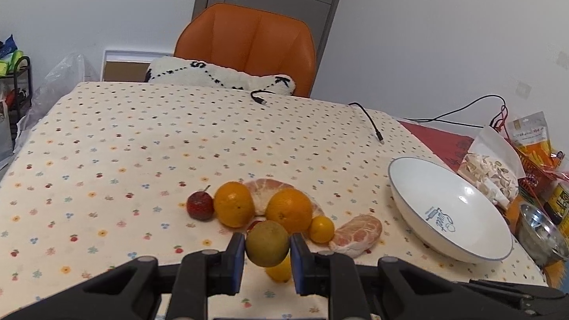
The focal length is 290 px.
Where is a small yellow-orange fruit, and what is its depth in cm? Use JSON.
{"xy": [322, 229], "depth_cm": 25.6}
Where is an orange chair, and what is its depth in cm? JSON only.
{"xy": [247, 45], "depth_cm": 95.5}
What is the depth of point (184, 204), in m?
0.27
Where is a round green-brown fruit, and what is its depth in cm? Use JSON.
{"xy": [267, 243], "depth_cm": 14.4}
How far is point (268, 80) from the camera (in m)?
0.90
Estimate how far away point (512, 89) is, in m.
0.72
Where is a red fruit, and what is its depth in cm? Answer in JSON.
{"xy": [200, 206], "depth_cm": 24.6}
